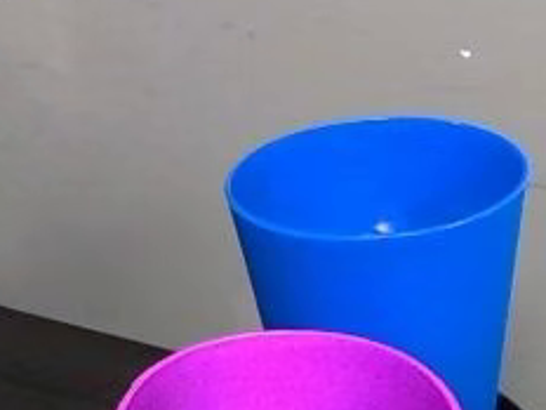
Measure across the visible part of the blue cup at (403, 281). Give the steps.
Physical span ≈ 5.8 cm
Edge pixels: (246, 260), (512, 296)
Span in pixels = √((512 − 246)² + (296 − 260)²) = 268 px
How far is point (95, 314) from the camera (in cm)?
93.0
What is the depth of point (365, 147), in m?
0.231
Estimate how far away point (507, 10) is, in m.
0.559
